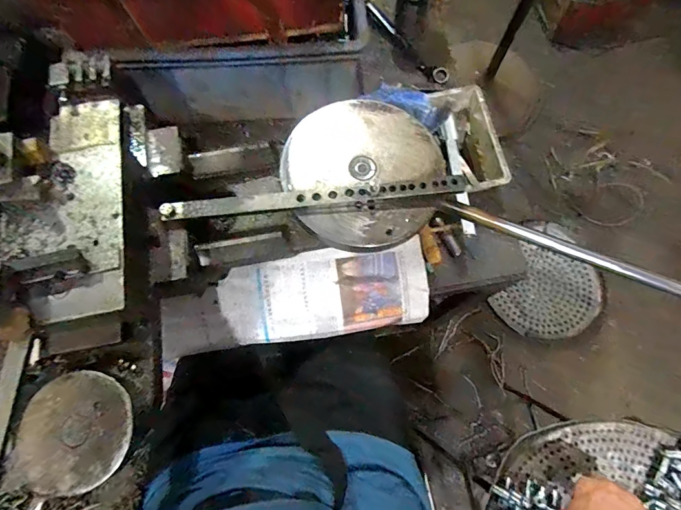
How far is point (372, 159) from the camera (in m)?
0.450
